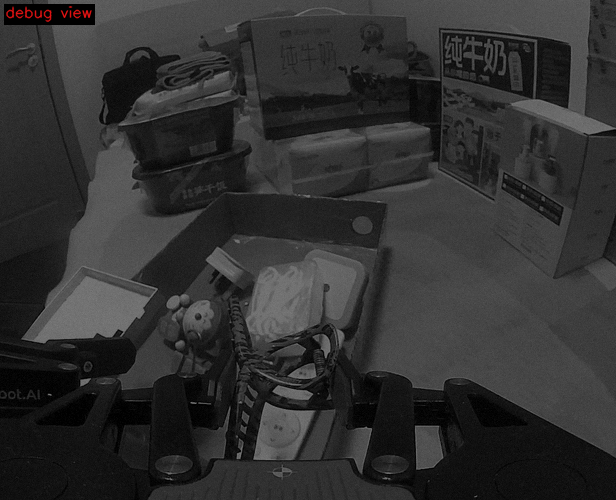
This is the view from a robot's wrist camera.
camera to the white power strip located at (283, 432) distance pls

23.4 centimeters

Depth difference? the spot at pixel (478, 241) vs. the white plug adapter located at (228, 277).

8.7 centimeters

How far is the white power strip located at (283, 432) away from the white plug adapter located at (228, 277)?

17.7 centimeters

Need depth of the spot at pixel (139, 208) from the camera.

62.3 centimeters

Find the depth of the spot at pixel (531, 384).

26.0 centimeters

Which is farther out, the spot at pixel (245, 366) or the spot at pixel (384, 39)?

the spot at pixel (384, 39)

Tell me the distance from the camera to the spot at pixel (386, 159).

58.0 centimeters

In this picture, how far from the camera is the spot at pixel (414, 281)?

39.5 centimeters

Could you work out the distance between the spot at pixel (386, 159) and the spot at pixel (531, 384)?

41.8 centimeters

